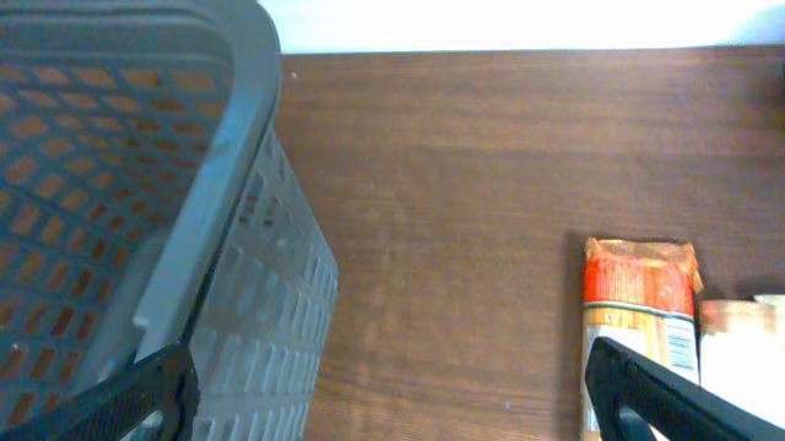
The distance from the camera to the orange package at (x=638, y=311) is 326 mm.
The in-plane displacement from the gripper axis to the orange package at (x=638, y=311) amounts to 202 mm right and 138 mm down.
